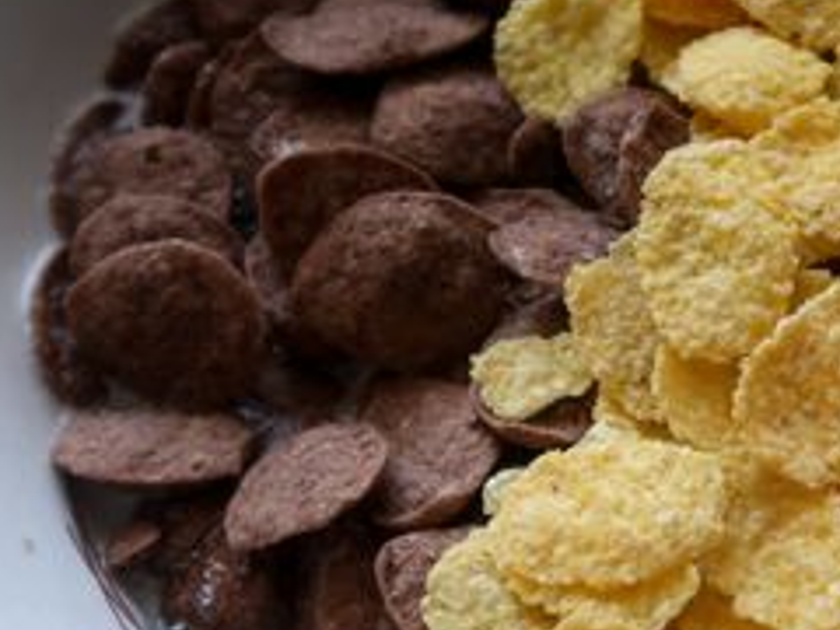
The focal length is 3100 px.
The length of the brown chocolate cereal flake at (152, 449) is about 1.8 cm.
